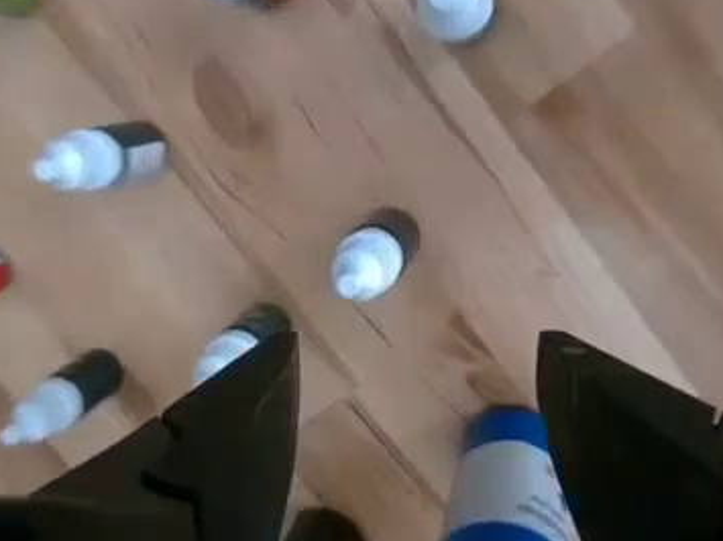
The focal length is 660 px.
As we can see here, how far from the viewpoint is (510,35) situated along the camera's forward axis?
0.591 feet

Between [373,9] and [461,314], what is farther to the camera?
[461,314]

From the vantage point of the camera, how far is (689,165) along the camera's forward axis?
178 millimetres

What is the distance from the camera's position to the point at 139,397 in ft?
0.832

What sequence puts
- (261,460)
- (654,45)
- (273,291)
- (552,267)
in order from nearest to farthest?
(261,460), (654,45), (552,267), (273,291)

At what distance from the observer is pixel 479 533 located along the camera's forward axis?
6.22 inches

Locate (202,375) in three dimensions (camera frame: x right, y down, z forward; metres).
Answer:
(-0.046, 0.030, 0.193)

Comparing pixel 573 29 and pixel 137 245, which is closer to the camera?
pixel 573 29

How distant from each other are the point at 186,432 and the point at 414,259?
0.142m

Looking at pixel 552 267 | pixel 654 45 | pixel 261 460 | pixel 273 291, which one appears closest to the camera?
pixel 261 460

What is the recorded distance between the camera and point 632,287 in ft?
0.628

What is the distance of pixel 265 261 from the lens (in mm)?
222

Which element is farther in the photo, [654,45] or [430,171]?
[430,171]

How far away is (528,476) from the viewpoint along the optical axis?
177 millimetres

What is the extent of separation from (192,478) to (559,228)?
153 millimetres

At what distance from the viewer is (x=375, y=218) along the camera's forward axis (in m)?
0.207

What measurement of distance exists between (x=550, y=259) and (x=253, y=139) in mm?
99

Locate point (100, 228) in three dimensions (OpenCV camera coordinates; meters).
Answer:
(-0.093, -0.015, 0.236)

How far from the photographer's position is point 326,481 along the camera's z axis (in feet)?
0.792

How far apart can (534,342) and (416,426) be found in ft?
0.164

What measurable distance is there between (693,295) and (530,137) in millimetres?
65

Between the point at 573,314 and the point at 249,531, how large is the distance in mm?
145

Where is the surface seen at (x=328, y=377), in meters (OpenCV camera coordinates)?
(-0.011, 0.036, 0.228)
